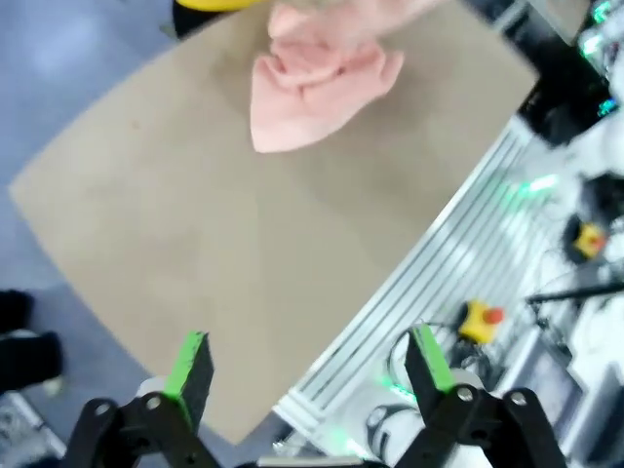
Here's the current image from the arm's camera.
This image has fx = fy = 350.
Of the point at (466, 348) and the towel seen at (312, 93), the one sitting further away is the point at (466, 348).
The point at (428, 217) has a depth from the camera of 63 cm.
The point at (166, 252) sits 52 cm from the camera.
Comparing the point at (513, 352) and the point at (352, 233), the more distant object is the point at (513, 352).
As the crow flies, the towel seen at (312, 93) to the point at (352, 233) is 26 cm.
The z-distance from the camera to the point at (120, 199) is 52 cm.
